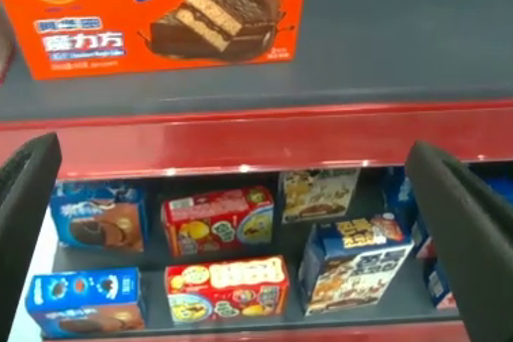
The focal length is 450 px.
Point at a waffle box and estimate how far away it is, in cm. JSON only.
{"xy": [358, 247], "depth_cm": 48.6}
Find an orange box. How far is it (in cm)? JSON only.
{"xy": [136, 0], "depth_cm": 24.7}
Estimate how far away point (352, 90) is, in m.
0.274
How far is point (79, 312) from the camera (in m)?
0.534
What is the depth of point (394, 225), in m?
0.506
